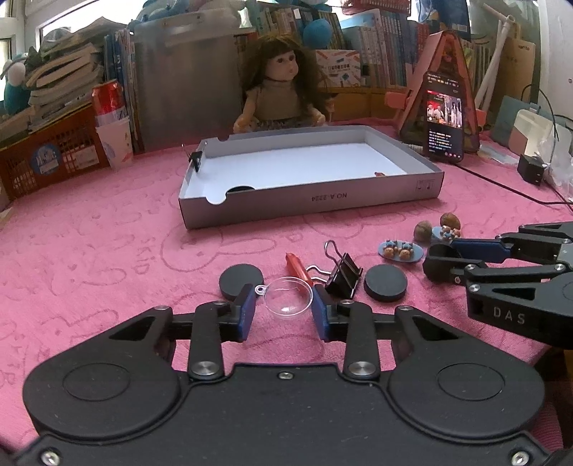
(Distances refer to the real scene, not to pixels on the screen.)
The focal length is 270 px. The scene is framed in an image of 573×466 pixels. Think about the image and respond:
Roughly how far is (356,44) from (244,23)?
28.3 cm

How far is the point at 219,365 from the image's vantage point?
0.062 meters

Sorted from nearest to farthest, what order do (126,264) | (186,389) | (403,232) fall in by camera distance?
(186,389)
(126,264)
(403,232)

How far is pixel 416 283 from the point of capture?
18.9cm

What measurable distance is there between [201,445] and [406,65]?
840mm

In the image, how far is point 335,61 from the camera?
1.780ft

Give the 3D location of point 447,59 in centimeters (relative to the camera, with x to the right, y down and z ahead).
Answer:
(31.1, -31.9, 36.6)

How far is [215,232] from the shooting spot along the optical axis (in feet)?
0.839

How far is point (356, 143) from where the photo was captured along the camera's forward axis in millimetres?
466

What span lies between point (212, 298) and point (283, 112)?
424 mm

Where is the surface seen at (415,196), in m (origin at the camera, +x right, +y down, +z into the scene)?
(0.153, -0.035, 0.288)

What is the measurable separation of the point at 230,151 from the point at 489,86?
76.0 cm

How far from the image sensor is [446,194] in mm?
306

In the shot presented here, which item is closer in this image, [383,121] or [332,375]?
[332,375]

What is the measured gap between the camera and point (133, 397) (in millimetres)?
43

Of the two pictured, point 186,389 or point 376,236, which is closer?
point 186,389

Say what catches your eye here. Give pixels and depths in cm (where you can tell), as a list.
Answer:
- phone [444,123]: 38.7 cm
- small clip [195,159]: 34.4 cm
- black disc [240,188]
- cable [508,186]
- clear plastic dome [288,297]
- doll [283,96]: 48.6 cm

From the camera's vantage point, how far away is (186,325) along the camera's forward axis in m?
0.091
